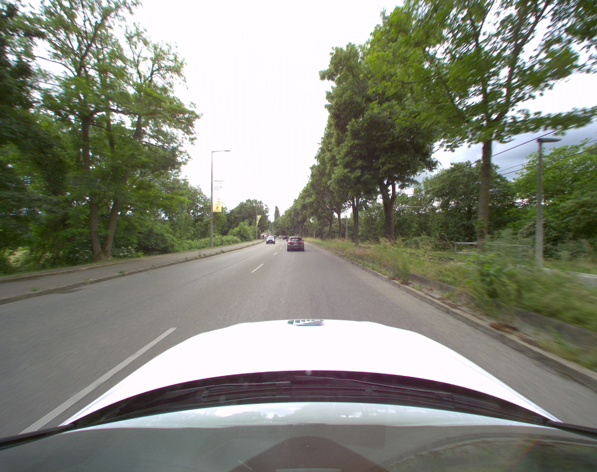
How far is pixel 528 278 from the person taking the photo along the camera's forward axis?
3.87m

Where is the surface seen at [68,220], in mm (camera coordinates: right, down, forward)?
(-12444, -765, 11881)

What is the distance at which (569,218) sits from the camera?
54.8ft

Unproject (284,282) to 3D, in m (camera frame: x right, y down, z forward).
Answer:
(-0.61, 1.57, 7.47)

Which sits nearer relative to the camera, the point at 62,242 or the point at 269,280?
the point at 269,280

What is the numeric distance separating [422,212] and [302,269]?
1498 inches

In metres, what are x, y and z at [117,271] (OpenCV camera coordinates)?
(-7.55, 1.50, 9.12)

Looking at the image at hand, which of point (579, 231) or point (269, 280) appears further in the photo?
point (579, 231)

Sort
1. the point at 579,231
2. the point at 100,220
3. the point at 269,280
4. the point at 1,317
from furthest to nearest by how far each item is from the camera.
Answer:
the point at 579,231, the point at 100,220, the point at 269,280, the point at 1,317

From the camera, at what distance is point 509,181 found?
2476cm

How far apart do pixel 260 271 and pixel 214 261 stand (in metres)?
5.44

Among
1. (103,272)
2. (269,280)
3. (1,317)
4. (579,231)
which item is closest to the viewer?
(1,317)

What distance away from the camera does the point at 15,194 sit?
7.50m

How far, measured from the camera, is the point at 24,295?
18.7ft

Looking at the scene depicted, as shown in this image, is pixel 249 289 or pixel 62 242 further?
pixel 62 242

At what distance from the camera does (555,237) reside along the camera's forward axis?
58.5 feet

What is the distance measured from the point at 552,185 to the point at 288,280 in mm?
25782

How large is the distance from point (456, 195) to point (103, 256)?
33834 mm

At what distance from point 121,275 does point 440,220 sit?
33459 millimetres

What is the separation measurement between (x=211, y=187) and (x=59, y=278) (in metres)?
19.4

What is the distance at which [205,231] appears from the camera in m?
50.7

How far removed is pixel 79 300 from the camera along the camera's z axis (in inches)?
218

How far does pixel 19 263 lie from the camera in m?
9.13
